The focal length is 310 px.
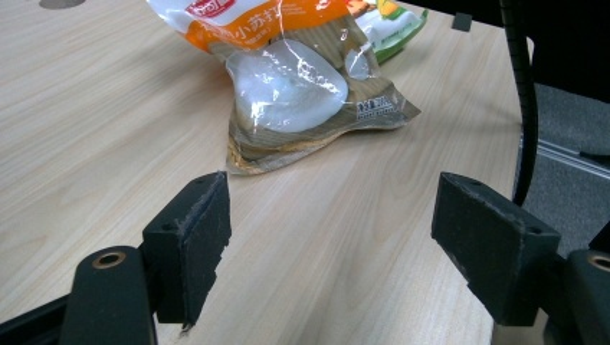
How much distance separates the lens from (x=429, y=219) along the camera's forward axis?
0.199m

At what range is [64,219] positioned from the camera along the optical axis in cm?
18.7

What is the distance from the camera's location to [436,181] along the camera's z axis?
8.62 inches

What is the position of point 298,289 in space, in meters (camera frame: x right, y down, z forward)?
(-0.004, 0.062, 0.167)

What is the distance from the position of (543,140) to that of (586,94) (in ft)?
0.735

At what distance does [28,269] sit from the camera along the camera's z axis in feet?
0.547

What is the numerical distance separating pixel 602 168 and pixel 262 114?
1.414m

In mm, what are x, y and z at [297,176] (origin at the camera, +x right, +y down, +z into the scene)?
(-6, 2, 216)

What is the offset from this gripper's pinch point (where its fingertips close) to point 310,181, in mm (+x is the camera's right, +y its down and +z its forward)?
(-6, -1, 100)

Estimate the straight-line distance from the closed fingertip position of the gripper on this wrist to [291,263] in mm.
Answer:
78

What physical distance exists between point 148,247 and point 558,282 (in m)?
0.088

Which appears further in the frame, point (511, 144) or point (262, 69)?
point (511, 144)

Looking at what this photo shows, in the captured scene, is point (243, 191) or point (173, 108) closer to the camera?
point (243, 191)

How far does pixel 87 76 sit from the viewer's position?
0.278m

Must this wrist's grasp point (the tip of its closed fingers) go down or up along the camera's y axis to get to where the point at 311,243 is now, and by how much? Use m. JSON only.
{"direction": "down", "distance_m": 0.034}

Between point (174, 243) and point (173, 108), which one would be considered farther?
point (173, 108)

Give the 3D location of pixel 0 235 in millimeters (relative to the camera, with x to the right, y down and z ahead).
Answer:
(-175, 36, 179)

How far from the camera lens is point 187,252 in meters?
0.069

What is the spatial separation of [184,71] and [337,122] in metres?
0.161

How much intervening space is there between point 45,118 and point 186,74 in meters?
0.115

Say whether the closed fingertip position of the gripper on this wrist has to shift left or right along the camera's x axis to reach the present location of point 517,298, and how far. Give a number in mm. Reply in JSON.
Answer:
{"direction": "right", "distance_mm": 39}

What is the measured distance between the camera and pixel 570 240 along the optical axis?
0.923m

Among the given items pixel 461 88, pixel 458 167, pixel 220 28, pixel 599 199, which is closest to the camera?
pixel 458 167

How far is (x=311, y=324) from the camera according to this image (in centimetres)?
15.6

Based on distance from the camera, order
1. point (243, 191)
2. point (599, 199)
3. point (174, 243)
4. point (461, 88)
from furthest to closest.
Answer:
point (599, 199) → point (461, 88) → point (243, 191) → point (174, 243)

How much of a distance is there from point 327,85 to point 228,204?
0.151 metres

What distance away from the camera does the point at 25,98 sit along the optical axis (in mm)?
256
